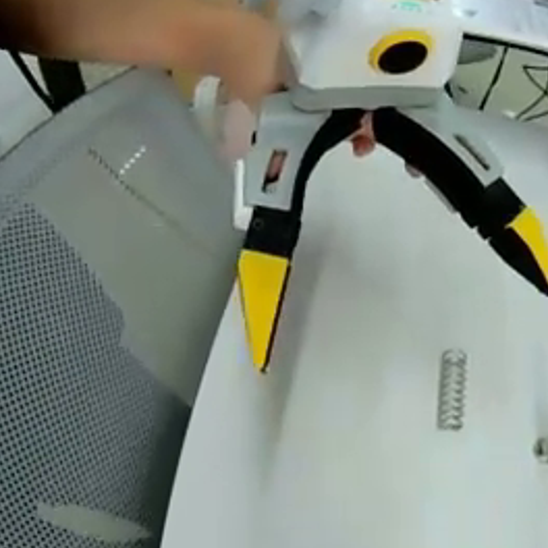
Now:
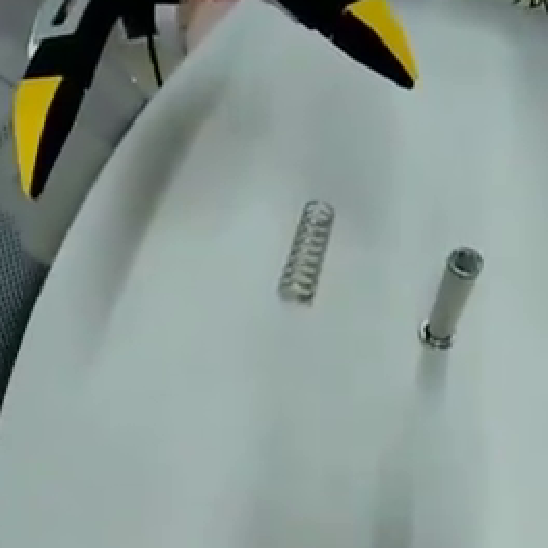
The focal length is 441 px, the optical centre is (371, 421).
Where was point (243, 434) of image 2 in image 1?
[423, 536]
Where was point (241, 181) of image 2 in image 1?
[378, 321]
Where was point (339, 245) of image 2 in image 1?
[470, 385]
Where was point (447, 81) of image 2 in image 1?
hidden
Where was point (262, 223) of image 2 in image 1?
[406, 363]
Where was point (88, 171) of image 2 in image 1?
[209, 283]
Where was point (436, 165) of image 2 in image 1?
[525, 311]
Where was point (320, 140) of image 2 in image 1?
[434, 284]
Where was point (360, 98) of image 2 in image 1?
[454, 242]
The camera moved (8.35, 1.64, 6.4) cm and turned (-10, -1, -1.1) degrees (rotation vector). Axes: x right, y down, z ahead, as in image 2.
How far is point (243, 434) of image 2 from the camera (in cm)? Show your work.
Same point in image 1: (423, 536)
Lens distortion: small
With the camera's turn undone = (423, 536) rotated by (10, 1, 1.1) degrees = (428, 458)
Parallax in x = 428 - 243 = 185 px
Pixels from centre = 428 - 371 = 57 px
Depth = (focal length * move right - pixels from centre * move ahead) / parallax = (441 * 8.35 - 57 * 6.4) / 185 = (3682.35 - 364.8) / 185 = 3317.55 / 185 = 17.9 cm
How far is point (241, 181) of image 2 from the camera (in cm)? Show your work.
Same point in image 1: (378, 321)
Lens distortion: too large to triangulate
Estimated depth ~ 21.1 cm
